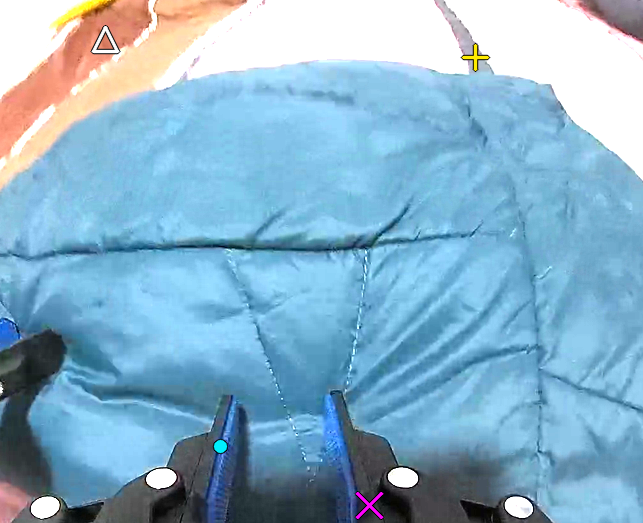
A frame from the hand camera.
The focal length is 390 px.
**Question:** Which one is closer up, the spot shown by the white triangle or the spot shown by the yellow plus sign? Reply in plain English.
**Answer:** In the depth comparison of the spot shown by the white triangle and the spot shown by the yellow plus sign, the closer one is the spot shown by the yellow plus sign.

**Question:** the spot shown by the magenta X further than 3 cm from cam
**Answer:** yes

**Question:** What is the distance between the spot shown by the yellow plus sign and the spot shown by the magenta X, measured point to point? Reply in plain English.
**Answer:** The distance from the spot shown by the yellow plus sign to the spot shown by the magenta X is 42.3 cm.

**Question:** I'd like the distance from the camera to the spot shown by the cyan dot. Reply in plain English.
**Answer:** The range from the camera to the spot shown by the cyan dot is 8.3 cm.

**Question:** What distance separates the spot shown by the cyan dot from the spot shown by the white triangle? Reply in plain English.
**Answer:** The vector from the spot shown by the cyan dot to the spot shown by the white triangle has a length of 118.2 cm.

